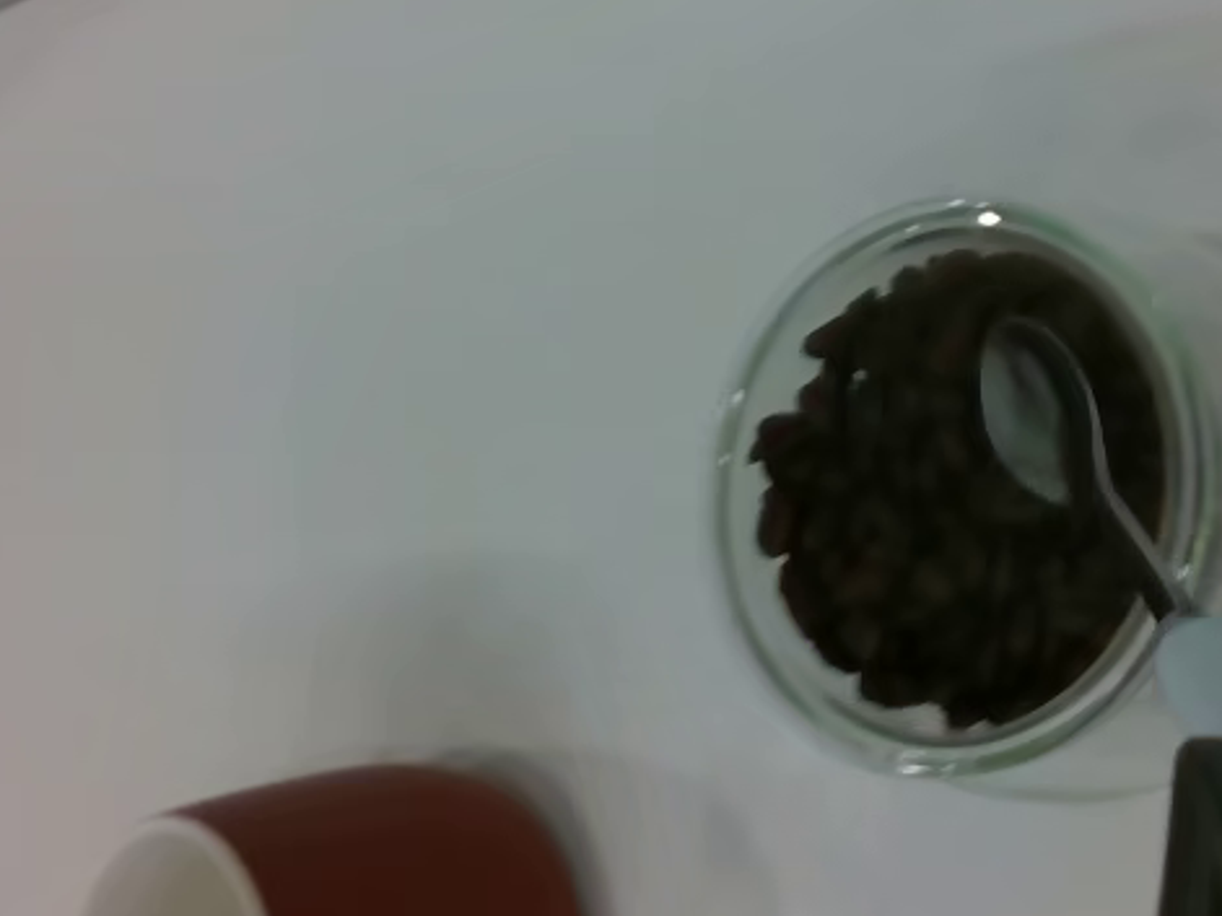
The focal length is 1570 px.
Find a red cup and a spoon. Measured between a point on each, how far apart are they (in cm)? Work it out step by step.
Red cup: pixel (382, 896), depth: about 32.7 cm
Spoon: pixel (1033, 424), depth: about 24.0 cm
Difference across the image: about 15.3 cm
Depth difference = 32.7 - 24.0 = 8.7 cm
Straight-line distance = sqrt(difference across the image^2 + depth difference^2) = sqrt(15.3^2 + 8.7^2) = 17.6 cm
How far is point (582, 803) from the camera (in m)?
0.375
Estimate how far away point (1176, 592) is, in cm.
21.9
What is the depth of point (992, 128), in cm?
32.9
